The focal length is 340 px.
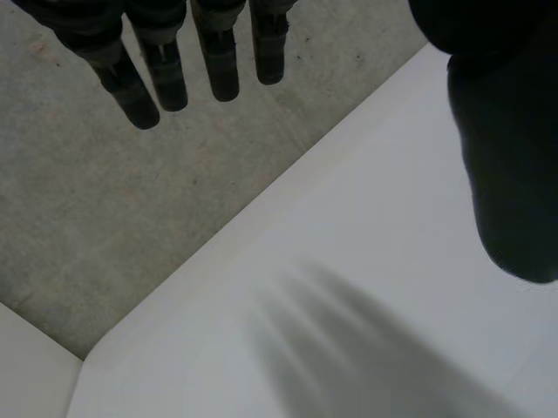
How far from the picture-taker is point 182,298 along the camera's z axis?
0.502 metres

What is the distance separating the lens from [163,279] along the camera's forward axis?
2.075 ft

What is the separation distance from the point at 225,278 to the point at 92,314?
30.5 centimetres

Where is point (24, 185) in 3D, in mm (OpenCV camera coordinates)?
(-403, -41, 536)

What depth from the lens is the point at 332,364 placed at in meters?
0.235

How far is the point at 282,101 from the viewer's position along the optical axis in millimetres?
662

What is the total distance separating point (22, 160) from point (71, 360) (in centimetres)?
33.5

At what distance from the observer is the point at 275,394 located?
0.244 m

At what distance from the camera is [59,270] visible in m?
0.572

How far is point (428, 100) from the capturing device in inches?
19.57

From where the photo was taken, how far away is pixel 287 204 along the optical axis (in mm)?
530

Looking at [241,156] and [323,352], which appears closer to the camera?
[323,352]

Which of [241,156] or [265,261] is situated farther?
[241,156]

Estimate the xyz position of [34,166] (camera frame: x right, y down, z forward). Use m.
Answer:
(-0.388, -0.072, 0.536)

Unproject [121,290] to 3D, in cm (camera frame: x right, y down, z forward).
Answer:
(-28.4, 14.1, 61.1)

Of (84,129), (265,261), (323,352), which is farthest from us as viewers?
(84,129)

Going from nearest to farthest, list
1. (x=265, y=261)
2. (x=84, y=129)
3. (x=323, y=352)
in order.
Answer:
(x=323, y=352)
(x=265, y=261)
(x=84, y=129)

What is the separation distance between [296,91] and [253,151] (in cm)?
14.9

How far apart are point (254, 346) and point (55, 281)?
44.4cm

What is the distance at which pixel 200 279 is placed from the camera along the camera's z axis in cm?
51.5

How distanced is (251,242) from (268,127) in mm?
262

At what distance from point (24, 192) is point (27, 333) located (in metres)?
0.224

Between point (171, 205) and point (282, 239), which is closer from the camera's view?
point (282, 239)
